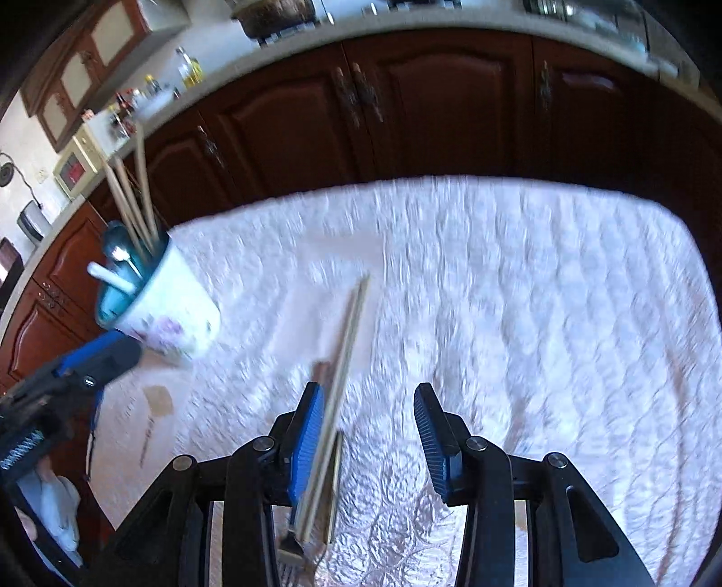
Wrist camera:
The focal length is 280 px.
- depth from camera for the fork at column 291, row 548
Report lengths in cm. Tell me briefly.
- Estimated at 14.0 cm.
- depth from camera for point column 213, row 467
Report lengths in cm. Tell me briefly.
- Estimated at 6.9 cm.
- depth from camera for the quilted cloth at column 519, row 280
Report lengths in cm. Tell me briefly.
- Estimated at 20.5 cm.
